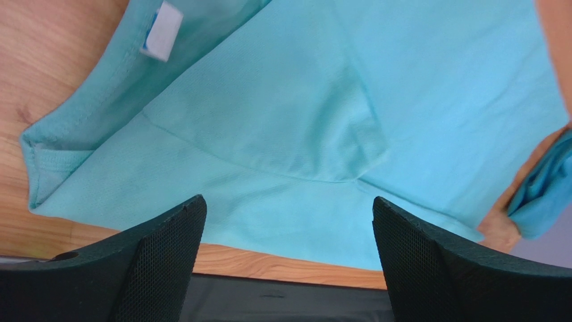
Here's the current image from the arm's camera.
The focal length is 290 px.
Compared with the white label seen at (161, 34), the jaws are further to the right in the image.
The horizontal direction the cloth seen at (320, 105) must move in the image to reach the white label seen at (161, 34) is left.
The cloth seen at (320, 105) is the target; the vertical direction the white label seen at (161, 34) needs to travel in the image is down.
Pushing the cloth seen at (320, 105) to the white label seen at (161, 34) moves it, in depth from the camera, closer
